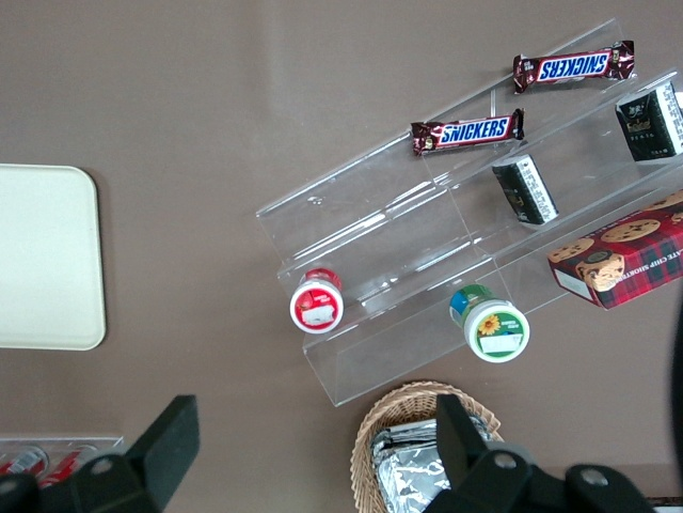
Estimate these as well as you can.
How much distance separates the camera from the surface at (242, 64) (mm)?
532
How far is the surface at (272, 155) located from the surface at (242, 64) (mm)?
115
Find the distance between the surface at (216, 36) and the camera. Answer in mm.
526
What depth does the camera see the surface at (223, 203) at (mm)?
561
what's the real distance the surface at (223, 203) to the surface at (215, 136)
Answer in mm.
86
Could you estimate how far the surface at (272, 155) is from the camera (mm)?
551
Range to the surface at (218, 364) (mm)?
601
